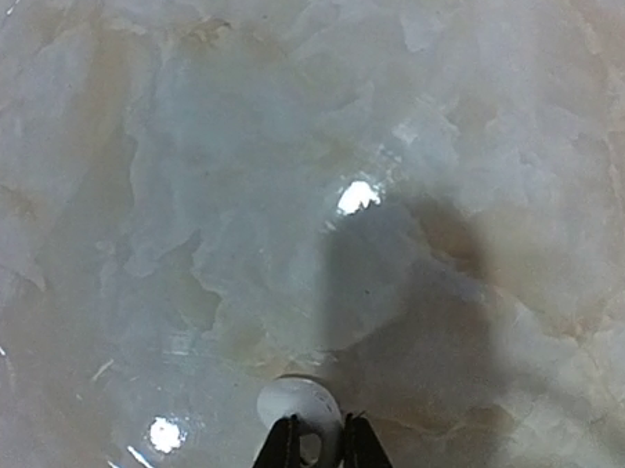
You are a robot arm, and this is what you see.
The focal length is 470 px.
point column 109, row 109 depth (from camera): 0.120 meters
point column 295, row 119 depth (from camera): 0.113 meters
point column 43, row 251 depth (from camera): 0.122 meters
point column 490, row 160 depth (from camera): 0.106 meters
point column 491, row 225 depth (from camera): 0.106 meters
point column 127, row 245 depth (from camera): 0.118 meters
